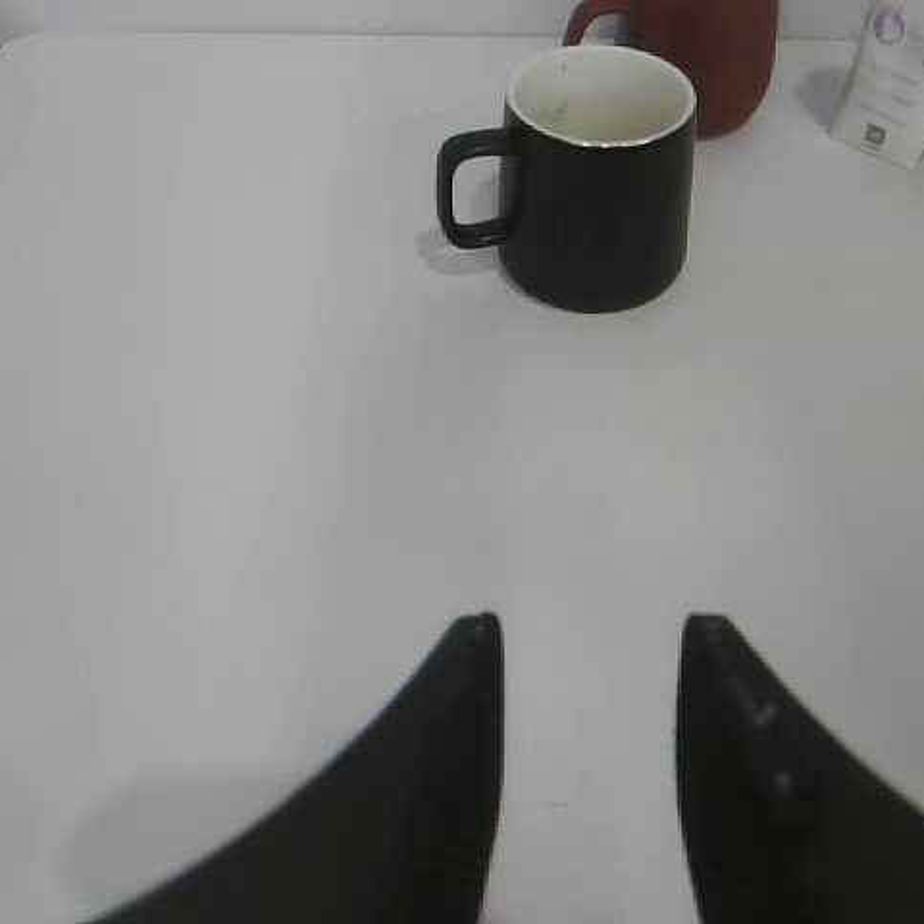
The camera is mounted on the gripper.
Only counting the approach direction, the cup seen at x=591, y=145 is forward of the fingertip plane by 11.4 inches.
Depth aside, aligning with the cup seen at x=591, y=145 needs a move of 0.2 inches to the right and 1.7 inches up.
